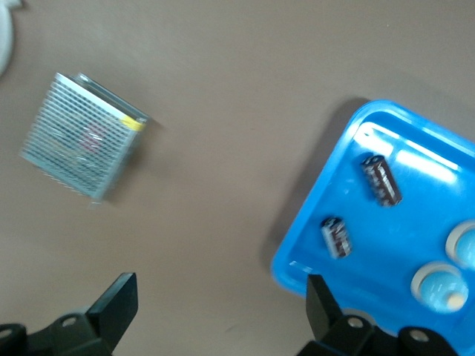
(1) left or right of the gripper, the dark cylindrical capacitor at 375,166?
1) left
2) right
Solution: 2
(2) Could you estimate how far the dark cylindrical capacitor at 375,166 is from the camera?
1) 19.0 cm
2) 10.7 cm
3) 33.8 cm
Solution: 3
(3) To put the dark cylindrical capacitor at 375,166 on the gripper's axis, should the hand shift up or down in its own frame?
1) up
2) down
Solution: 1
